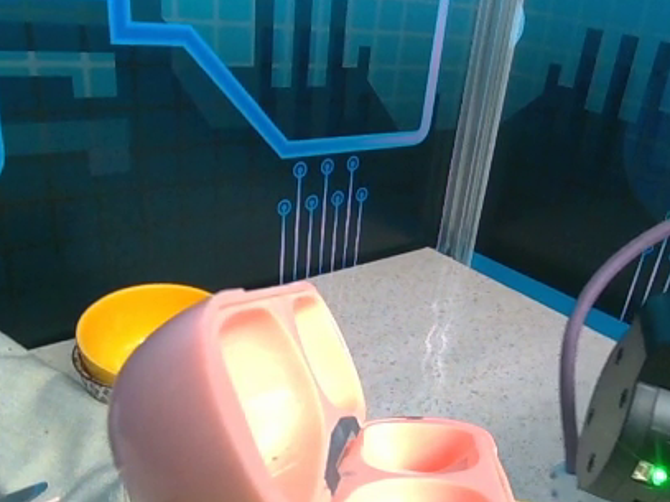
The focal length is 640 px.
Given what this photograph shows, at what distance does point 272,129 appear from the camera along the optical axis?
0.66 metres

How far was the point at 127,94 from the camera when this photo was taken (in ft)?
1.83

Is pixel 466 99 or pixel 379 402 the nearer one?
pixel 379 402

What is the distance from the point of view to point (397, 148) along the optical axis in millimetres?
779

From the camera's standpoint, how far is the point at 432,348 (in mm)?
621

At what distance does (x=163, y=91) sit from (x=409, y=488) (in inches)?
21.90

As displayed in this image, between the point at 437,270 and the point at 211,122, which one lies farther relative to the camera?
the point at 437,270

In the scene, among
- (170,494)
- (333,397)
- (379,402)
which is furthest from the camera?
(379,402)

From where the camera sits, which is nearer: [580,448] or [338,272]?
[580,448]

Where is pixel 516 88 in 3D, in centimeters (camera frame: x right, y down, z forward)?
(22.4, -20.0, 78.9)

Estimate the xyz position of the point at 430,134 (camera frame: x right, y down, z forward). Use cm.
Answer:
(12.0, -14.4, 80.5)

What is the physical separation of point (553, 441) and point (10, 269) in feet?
1.51

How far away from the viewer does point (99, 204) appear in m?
0.57

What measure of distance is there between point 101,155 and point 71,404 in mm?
218

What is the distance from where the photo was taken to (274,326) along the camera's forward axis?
7.1 centimetres

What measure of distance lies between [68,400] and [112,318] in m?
0.07

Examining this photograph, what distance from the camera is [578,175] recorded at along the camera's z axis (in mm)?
743

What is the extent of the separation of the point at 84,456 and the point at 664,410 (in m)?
0.36

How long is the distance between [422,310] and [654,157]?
30.1 cm

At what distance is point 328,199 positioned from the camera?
28.93 inches

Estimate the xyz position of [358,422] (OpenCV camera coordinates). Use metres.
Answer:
(0.003, 0.024, 0.088)

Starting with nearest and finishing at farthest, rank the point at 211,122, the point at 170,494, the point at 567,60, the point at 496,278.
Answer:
the point at 170,494
the point at 211,122
the point at 567,60
the point at 496,278

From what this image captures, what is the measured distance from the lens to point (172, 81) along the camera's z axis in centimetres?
57.6
